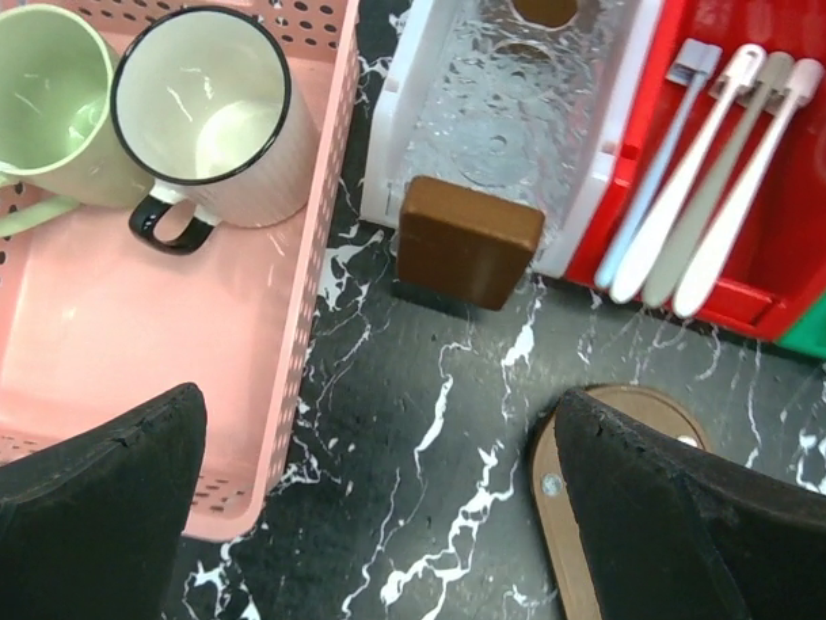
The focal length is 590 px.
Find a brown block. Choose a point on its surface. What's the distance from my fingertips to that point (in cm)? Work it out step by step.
Where the fingertips would meet: at (378, 401), depth ≈ 14.9 cm
Brown block: at (468, 231), depth ≈ 24.1 cm
Forward = object depth - fingertip depth = 24.1 - 14.9 = 9.2 cm
Right of the fingertips ≈ 3.5 cm
Down from the fingertips ≈ -5.9 cm
Straight-line distance = sqrt(forward^2 + right^2 + down^2) = sqrt(9.2^2 + 3.5^2 + (-5.9)^2) = 11.5 cm
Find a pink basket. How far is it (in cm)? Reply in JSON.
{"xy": [45, 326], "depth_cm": 36.9}
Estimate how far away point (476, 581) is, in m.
0.34
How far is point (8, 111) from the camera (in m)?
0.31
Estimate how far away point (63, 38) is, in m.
0.30
